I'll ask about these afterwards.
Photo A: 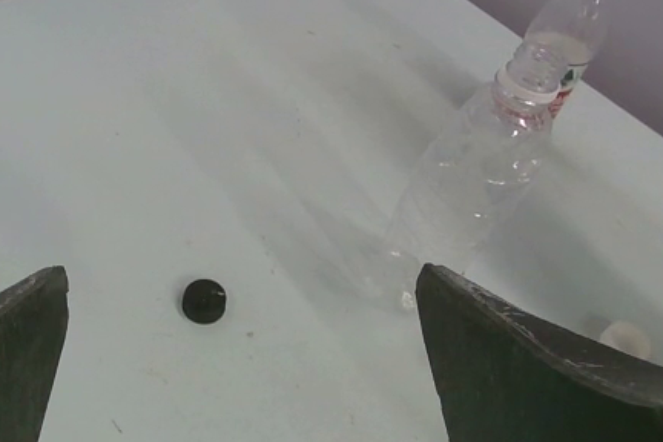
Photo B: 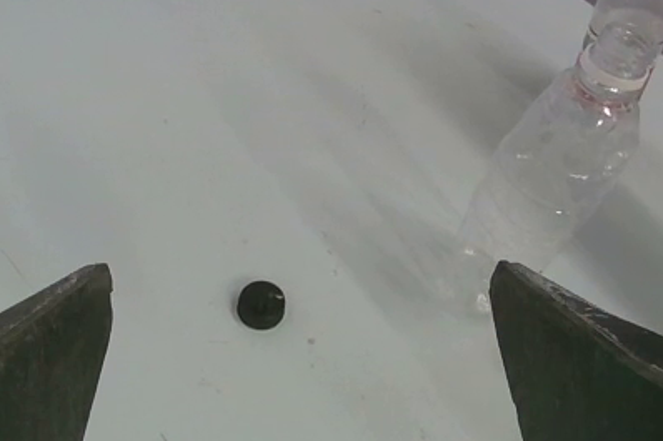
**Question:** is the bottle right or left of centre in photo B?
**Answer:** right

